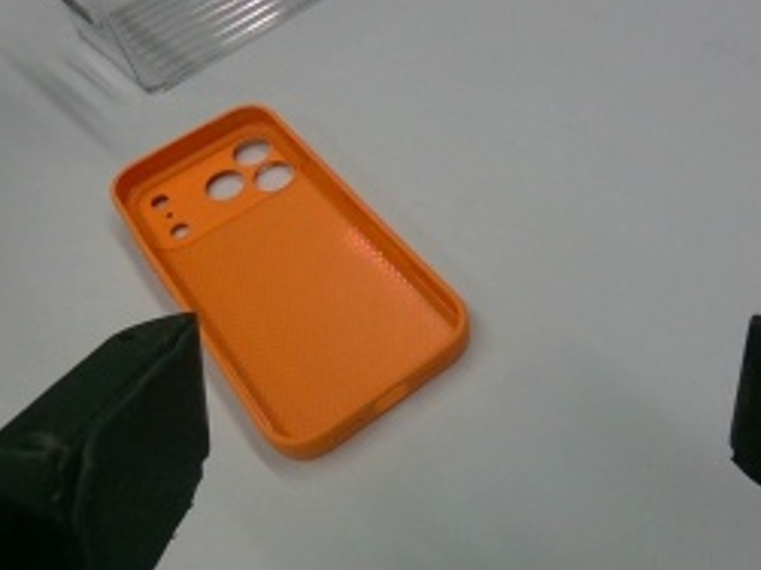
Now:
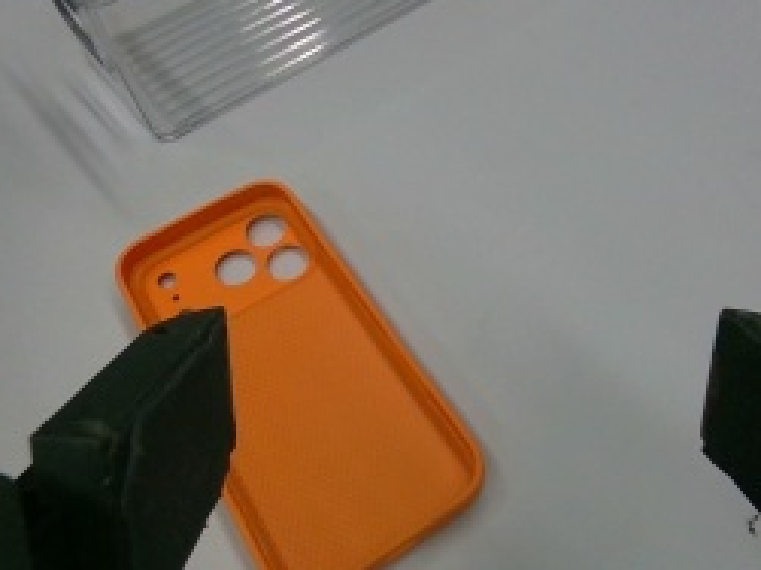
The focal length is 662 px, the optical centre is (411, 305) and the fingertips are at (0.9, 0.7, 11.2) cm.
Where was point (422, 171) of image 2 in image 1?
[399, 90]
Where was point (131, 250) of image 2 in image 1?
[124, 174]
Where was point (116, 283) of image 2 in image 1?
[113, 206]
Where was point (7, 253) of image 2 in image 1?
[9, 197]
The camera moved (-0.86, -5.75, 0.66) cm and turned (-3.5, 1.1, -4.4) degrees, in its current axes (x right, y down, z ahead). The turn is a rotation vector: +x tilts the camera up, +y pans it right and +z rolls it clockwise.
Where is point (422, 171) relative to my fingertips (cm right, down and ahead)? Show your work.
In image 1: (399, 90)
Lens distortion: small
Corrected for the turn = (399, 90) rotated by (3.5, -1.1, 4.4) degrees = (404, 44)
Disparity in y = 44 - 171 = -127 px
Pixels from centre = 44 - 305 = -261 px
Depth = (focal length × move down - pixels from centre × move ahead) / disparity = (662 × (-5.75) - (-261) × 0.66) / (-127) = (-3806.5 - (-172.26)) / (-127) = -3634.24 / (-127) = 28.6 cm
Right of the camera = (x - centre x) × depth / focal length = (422 - 411) × 28.6 / 662 = 0.5 cm
Down from the camera = (y - centre y) × depth / focal length = (171 - 305) × 28.6 / 662 = -5.8 cm
From the fingertips = (right, down, depth) - fingertips = (0.5, -5.8, 28.6) - (0.9, 0.7, 11.2) = (-0.4, -6.5, 17.4) cm
Would closing now pinch that exact spot? no
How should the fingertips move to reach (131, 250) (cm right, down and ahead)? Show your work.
In image 1: (124, 174)
Lens distortion: small
Corrected for the turn = (124, 174) rotated by (3.5, -1.1, 4.4) degrees = (117, 107)
Disparity in y = 107 - 250 = -143 px
Pixels from centre = 107 - 305 = -198 px
Depth = (focal length × move down - pixels from centre × move ahead) / disparity = (662 × (-5.75) - (-198) × 0.66) / (-143) = (-3806.5 - (-130.68)) / (-143) = -3675.82 / (-143) = 25.7 cm
Right of the camera = (x - centre x) × depth / focal length = (131 - 411) × 25.7 / 662 = -10.9 cm
Down from the camera = (y - centre y) × depth / focal length = (250 - 305) × 25.7 / 662 = -2.1 cm
From the fingertips = (right, down, depth) - fingertips = (-10.9, -2.1, 25.7) - (0.9, 0.7, 11.2) = (-11.8, -2.8, 14.5) cm
Would closing now pinch that exact spot? no
